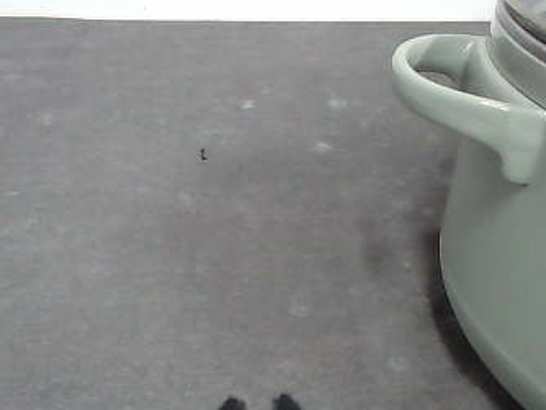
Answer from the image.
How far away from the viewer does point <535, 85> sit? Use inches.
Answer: 9 inches
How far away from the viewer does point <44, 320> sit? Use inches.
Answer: 13 inches
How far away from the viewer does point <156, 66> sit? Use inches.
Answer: 24 inches
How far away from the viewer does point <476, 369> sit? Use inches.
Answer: 12 inches
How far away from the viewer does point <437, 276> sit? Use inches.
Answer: 14 inches
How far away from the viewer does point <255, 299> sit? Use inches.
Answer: 13 inches
